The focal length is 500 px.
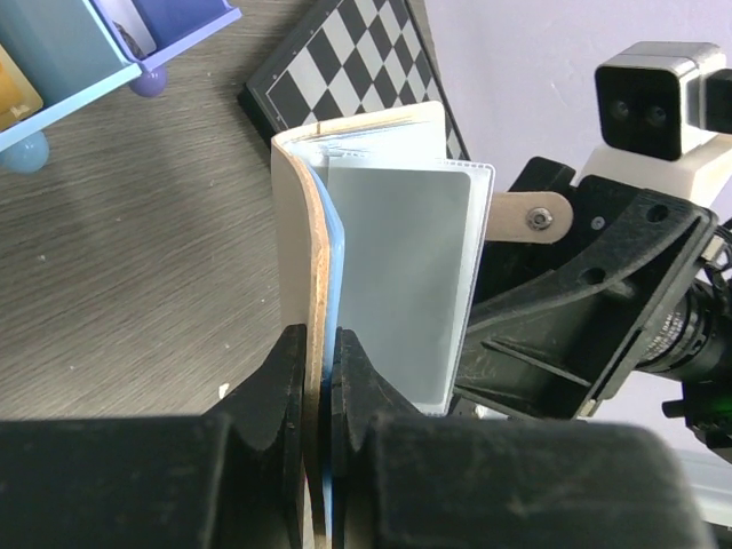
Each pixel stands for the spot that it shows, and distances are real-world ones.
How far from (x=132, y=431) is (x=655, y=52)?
0.248m

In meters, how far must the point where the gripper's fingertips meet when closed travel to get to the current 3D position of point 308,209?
0.044

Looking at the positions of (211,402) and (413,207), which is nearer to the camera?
(413,207)

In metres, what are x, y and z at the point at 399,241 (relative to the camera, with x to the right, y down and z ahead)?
(0.011, -0.011, 0.165)

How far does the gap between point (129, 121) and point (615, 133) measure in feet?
0.804

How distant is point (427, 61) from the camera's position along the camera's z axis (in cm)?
58.1

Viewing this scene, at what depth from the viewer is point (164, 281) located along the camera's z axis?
269mm

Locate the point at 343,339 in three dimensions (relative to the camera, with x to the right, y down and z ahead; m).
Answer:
(-0.006, 0.017, 0.128)

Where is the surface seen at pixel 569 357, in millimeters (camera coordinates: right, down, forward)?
(83, 34, 211)

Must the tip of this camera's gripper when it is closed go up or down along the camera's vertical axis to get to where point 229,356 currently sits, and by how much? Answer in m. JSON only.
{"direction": "down", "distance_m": 0.033}

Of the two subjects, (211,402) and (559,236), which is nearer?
(559,236)

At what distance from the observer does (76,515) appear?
2.9 centimetres

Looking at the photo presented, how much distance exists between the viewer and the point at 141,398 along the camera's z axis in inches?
9.84

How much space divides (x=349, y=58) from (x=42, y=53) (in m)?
0.284

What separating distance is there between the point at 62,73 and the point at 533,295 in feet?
0.681

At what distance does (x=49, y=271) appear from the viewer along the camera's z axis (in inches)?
8.48

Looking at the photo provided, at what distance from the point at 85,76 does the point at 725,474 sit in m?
0.563

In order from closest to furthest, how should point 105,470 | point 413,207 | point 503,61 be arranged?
point 105,470 → point 413,207 → point 503,61

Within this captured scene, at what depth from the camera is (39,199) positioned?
0.214m

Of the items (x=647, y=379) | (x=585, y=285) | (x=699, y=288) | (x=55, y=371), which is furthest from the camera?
(x=647, y=379)

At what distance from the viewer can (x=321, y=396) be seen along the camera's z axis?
106 millimetres

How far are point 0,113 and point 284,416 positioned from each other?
18.4cm

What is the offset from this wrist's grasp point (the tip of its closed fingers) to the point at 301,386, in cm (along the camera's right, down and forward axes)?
(0.2, 0.4, -4.8)

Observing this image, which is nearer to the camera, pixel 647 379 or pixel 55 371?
pixel 55 371

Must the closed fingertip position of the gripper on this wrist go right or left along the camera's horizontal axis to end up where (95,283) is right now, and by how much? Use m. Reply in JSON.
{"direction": "left", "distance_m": 0.119}

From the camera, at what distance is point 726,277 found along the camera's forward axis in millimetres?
253

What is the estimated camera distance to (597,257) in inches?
7.66
